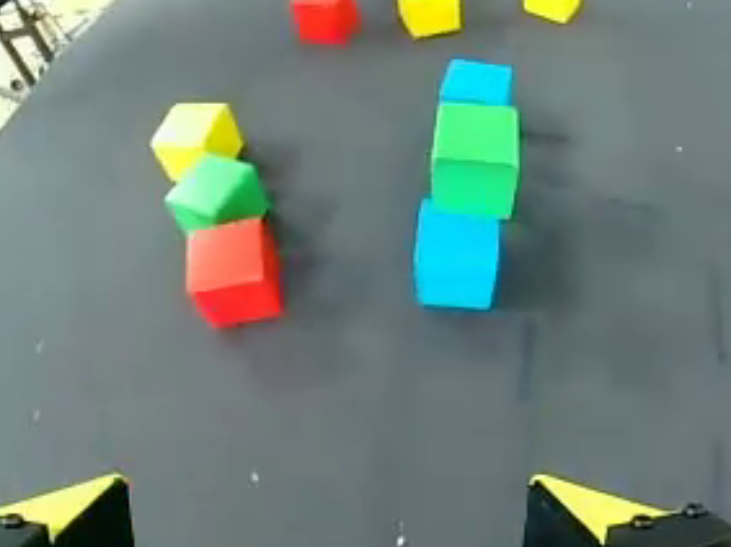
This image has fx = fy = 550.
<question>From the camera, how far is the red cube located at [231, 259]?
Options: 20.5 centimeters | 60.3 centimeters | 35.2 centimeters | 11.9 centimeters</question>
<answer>20.5 centimeters</answer>
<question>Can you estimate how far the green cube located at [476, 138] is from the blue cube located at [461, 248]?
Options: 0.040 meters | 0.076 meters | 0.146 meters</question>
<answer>0.040 meters</answer>
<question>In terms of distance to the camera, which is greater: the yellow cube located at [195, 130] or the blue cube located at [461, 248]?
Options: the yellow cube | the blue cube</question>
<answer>the yellow cube</answer>
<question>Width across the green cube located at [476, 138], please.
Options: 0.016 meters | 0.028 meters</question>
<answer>0.028 meters</answer>
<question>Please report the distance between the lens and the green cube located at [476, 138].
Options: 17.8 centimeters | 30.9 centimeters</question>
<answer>17.8 centimeters</answer>
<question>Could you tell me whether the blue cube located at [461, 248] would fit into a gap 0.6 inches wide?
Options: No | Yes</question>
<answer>No</answer>
